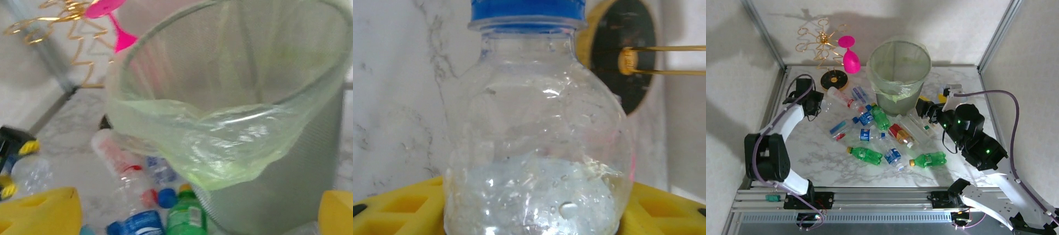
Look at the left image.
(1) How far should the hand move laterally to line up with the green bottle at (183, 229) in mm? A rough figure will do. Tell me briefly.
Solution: It's 23 millimetres left.
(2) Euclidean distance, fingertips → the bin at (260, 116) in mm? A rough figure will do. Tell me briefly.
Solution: The bin at (260, 116) is 158 millimetres away.
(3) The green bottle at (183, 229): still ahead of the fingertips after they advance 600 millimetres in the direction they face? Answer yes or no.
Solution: No
